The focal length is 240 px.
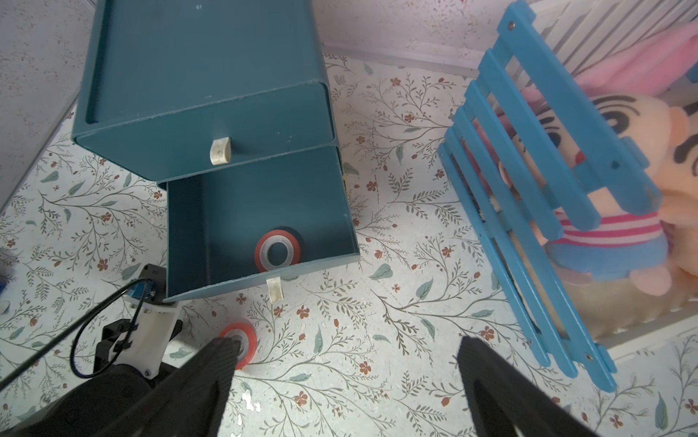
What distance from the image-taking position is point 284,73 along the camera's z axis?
0.597 feet

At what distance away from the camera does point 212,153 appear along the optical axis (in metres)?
0.20

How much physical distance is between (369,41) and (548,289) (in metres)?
0.48

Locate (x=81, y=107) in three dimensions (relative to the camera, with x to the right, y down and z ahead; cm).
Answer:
(-20.3, -7.6, 18.6)

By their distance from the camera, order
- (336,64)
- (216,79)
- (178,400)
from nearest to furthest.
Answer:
(178,400) → (216,79) → (336,64)

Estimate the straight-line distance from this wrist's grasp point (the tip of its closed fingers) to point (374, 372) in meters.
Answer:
0.26

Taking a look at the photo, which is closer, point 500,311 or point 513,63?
point 513,63

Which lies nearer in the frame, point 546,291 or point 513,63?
point 513,63

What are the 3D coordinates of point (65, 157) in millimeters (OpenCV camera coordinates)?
(-522, -98, 453)

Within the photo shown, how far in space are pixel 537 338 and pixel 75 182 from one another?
0.75 m

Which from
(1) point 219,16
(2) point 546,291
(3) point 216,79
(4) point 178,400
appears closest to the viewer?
(4) point 178,400

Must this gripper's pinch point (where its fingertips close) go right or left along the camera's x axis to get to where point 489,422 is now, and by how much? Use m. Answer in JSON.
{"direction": "right", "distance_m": 0.047}

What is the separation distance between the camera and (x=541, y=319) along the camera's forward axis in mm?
272

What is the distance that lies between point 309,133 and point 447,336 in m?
0.29

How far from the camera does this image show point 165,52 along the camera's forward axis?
7.95 inches

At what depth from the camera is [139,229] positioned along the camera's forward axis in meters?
0.40

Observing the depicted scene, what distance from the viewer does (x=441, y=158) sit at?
0.38 m

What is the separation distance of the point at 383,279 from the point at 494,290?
149mm

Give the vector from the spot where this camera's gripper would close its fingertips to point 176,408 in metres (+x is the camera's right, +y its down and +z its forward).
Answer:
(-0.048, 0.000, -0.027)

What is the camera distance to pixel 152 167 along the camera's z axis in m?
0.22

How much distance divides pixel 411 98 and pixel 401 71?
0.191 ft

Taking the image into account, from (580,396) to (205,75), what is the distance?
0.52 meters

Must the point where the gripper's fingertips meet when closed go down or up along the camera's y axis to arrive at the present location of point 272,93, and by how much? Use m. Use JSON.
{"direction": "up", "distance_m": 0.131}

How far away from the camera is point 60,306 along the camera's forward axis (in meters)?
0.37

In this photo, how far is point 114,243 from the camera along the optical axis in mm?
395

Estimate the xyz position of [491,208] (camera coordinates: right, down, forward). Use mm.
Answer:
(180, -6, 302)
